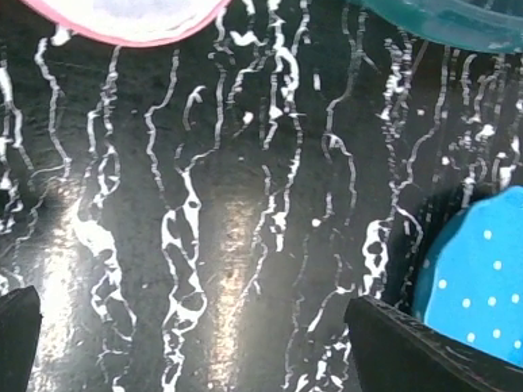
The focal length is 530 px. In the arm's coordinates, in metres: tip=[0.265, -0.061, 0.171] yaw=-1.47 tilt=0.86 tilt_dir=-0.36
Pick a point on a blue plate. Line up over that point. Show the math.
Blue plate: pixel (493, 291)
Spot straight below the gripper: (64, 238)
Gap right in the image ≈ 0.370 m
Gap up in the image ≈ -0.061 m
Image right, in the arm's axes = (cos(yaw), sin(yaw)) = (cos(-1.47), sin(-1.47)) = (0.101, -0.995)
Image up, in the arm's axes = (-sin(yaw), cos(yaw)) = (0.995, 0.101)
Move = gap right · image right + gap up · image up = 0.370 · (0.101, -0.995) + (-0.061) · (0.995, 0.101) = (-0.023, -0.374) m
New position = tip + move = (0.265, -0.061) + (-0.023, -0.374) = (0.242, -0.435) m
Length of the move = √((-0.023)² + (-0.374)²) = 0.375 m
Lined up before moving (within 0.02 m)? 0.375 ≥ 0.02, so no
